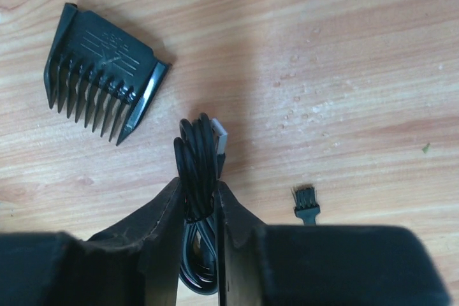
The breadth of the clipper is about 4.6 centimeters.
